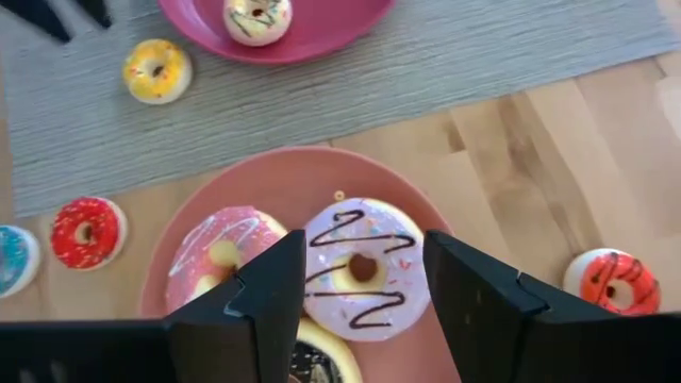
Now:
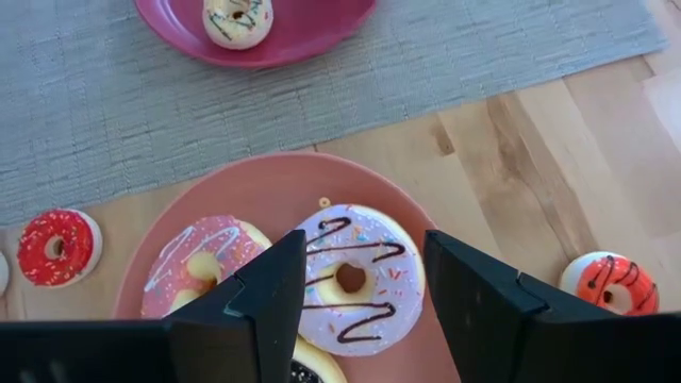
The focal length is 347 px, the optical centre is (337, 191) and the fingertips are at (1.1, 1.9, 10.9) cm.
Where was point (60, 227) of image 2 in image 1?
[89, 214]
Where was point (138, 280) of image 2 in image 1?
[163, 265]
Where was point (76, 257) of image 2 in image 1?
[104, 243]
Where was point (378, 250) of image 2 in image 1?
[389, 242]
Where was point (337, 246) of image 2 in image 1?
[351, 237]
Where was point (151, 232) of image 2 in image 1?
[175, 221]
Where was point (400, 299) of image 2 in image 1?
[410, 288]
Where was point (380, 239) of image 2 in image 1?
[392, 232]
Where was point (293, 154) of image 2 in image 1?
[308, 149]
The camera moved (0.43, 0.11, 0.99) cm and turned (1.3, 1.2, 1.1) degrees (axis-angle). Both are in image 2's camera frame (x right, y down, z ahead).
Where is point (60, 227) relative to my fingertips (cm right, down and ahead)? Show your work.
Match in image 1: (89, 214)
Lens distortion: small
With the camera's turn undone = (89, 214) rotated by (-1.3, -1.2, -1.1) degrees = (78, 227)
Parallax in x = 78 − 60 = 18 px
Pixels from centre = 78 − 337 = -259 px
Depth = (focal length × move right − pixels from centre × move ahead) / parallax = (347 × 0.43 − (-259) × 0.99) / 18 = (149.21 − (-256.41)) / 18 = 405.62 / 18 = 22.5 cm
Right of the camera ≈ -18.2 cm
Down from the camera ≈ 2.4 cm
From the fingertips = (right, down, depth) − fingertips = (-18.2, 2.4, 22.5) − (1.1, 1.9, 10.9) = (-19.3, 0.5, 11.6) cm
Between the fingers? no
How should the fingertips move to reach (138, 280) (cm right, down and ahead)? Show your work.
Match in image 1: (163, 265)
Lens distortion: small
With the camera's turn undone = (163, 265) rotated by (-1.3, -1.2, -1.1) degrees = (154, 278)
Parallax in x = 154 − 138 = 16 px
Pixels from centre = 154 − 337 = -183 px
Depth = (focal length × move right − pixels from centre × move ahead) / parallax = (347 × 0.43 − (-183) × 0.99) / 16 = (149.21 − (-181.17)) / 16 = 330.38 / 16 = 20.6 cm
Right of the camera = (x − centre x) × depth / focal length = (138 − 337) × 20.6 / 347 = -11.8 cm
Down from the camera = (y − centre y) × depth / focal length = (280 − 191) × 20.6 / 347 = 5.3 cm
From the fingertips = (right, down, depth) − fingertips = (-11.8, 5.3, 20.6) − (1.1, 1.9, 10.9) = (-12.9, 3.4, 9.7) cm
Between the fingers? no
